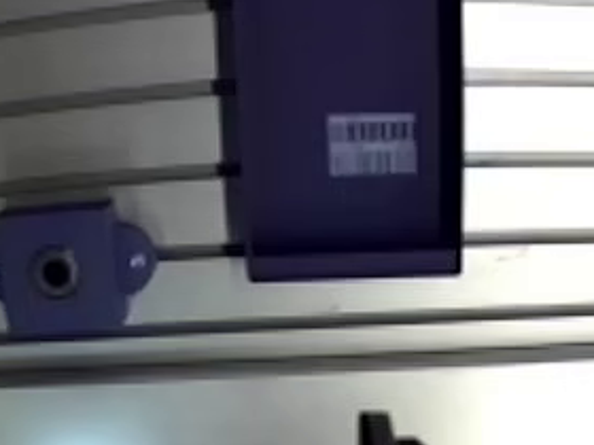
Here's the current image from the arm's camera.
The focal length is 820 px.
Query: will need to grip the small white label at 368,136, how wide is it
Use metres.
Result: Around 0.035 metres, I'd say.
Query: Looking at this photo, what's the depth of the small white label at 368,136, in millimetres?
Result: 463 millimetres or so.
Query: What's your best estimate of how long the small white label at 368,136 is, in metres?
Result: It's 0.050 metres long.
